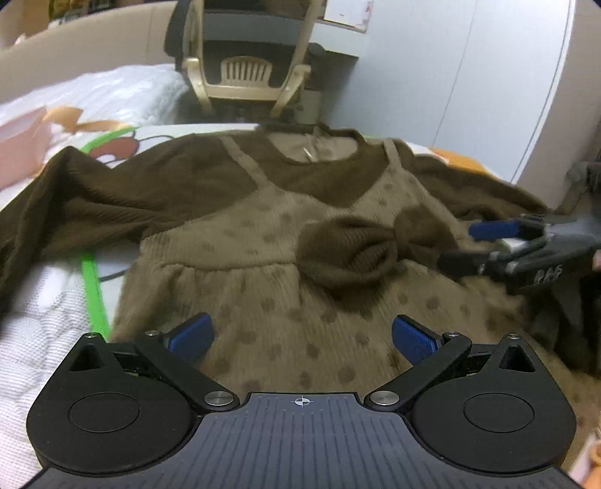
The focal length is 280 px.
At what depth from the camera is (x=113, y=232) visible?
16.8cm

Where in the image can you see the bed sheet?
(45, 301)

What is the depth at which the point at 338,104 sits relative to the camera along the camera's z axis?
1.60m

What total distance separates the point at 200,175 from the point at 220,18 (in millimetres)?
928

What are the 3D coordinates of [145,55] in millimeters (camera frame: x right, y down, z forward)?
(-711, -878, 901)

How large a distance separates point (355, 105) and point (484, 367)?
5.315ft

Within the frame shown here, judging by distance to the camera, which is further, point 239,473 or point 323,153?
point 323,153

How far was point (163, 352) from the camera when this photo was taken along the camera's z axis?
0.08 metres

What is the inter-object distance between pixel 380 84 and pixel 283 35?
1.878 feet

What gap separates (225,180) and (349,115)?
4.908ft

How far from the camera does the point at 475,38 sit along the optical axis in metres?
0.60

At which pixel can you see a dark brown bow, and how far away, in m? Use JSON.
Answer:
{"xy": [368, 244], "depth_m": 0.179}

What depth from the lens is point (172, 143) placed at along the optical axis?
0.25 meters

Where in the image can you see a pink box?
(19, 146)

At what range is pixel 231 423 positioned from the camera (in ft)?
0.17

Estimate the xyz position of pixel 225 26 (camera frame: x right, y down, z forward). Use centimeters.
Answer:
(-27.7, -80.6, 75.6)

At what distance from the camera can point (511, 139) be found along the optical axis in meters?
0.61

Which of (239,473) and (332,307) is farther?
(332,307)

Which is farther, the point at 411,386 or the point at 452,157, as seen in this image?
the point at 452,157

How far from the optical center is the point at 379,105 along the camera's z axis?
1.21 meters
